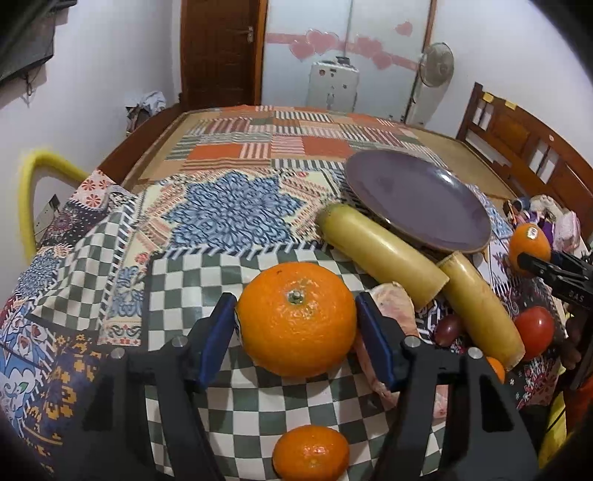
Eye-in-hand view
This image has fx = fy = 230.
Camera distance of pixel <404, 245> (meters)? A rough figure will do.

0.15 m, roughly.

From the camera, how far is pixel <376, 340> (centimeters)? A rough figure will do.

Its depth is about 8 cm.

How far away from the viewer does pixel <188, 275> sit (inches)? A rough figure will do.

Close to 6 in.

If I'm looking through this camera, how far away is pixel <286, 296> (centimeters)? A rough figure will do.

Depth: 10 cm.

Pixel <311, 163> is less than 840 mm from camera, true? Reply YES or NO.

YES.

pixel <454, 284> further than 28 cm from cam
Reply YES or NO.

NO.

